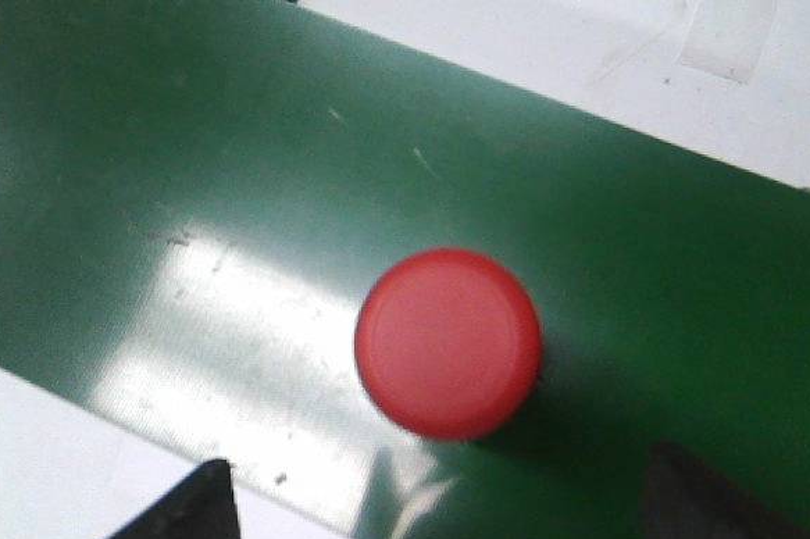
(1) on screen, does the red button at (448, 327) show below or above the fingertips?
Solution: Above.
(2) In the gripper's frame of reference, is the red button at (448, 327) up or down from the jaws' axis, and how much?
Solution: Up 2.4 cm.
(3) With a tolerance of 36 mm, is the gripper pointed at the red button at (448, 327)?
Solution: Yes.
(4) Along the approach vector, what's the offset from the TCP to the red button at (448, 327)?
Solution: 2.3 cm.
